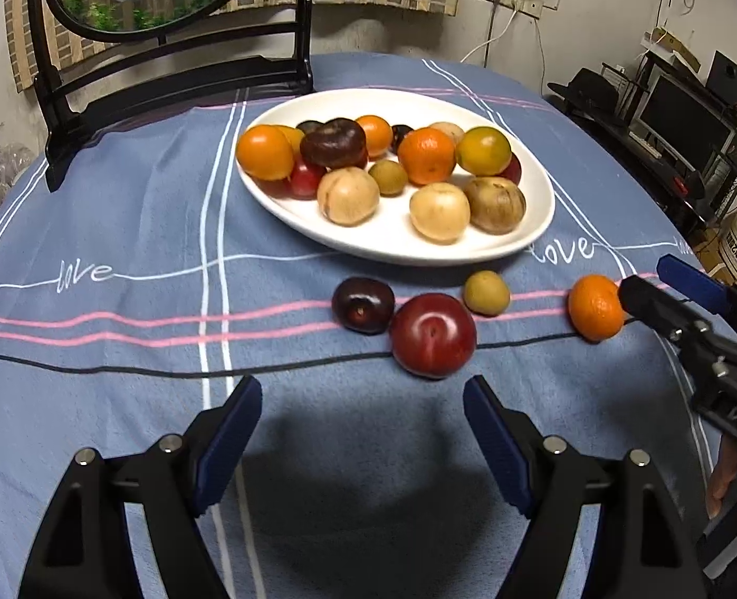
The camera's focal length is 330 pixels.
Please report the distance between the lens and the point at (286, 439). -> That's 13.7 centimetres.
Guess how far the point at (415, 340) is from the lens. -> Somewhere near 14.0 centimetres.
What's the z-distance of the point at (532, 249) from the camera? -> 22.0 centimetres.
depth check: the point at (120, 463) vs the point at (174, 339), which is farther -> The point at (174, 339) is further.
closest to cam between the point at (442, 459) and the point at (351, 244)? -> The closer one is the point at (442, 459).
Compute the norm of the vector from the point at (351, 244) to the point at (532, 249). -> That's roughly 14.5 centimetres.
